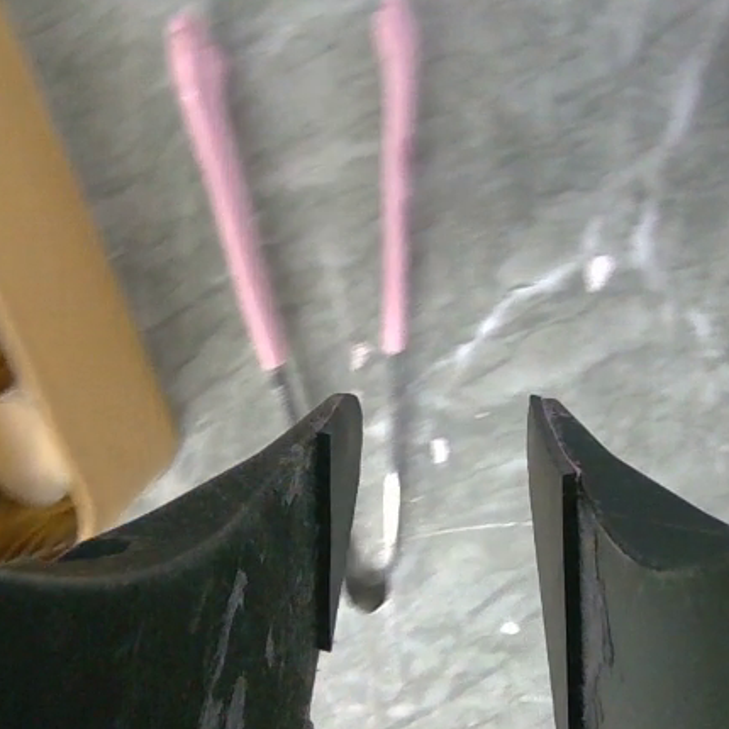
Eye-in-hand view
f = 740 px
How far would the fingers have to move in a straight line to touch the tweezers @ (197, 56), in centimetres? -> My estimate: 12.5 centimetres.
